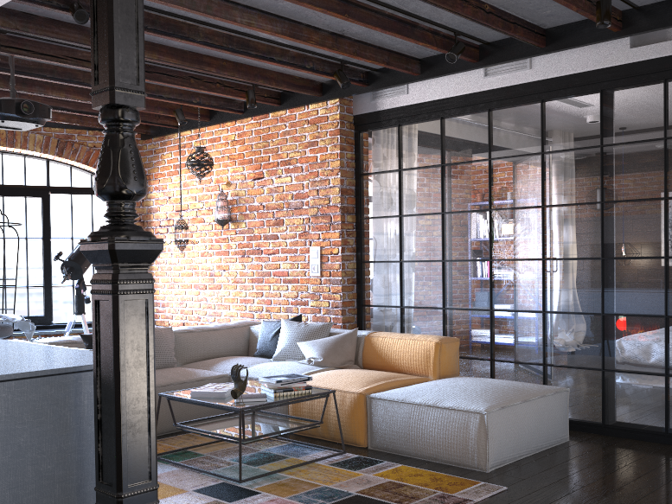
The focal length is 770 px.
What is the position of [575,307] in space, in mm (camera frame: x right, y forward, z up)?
(1652, 5290, -383)

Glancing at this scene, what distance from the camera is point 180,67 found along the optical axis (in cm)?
601

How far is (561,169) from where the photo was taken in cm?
537

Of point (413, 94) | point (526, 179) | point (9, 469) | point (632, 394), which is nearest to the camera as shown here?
point (9, 469)

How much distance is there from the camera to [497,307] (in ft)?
18.7

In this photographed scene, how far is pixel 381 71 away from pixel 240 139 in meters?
1.82

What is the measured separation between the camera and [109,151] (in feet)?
7.90

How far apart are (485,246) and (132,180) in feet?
12.5

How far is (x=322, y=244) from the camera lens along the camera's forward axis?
6651 mm

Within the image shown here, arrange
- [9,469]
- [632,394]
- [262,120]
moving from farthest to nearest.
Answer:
[262,120], [632,394], [9,469]

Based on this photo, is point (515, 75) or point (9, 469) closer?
point (9, 469)

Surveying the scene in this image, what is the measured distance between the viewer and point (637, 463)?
4398 millimetres

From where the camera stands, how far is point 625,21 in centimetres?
482

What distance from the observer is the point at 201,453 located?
4.73m

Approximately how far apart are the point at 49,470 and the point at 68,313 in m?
43.8

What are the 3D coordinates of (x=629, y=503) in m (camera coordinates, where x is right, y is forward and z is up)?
(1.42, 3.67, -1.22)

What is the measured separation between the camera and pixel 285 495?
383cm

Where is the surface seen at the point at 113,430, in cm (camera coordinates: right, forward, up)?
(-69, 236, -55)

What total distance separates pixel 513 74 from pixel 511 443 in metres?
2.68

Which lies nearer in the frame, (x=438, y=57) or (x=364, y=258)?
(x=438, y=57)

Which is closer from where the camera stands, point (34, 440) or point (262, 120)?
point (34, 440)

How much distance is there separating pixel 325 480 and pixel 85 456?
1.77 metres

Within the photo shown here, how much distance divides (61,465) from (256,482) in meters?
1.68
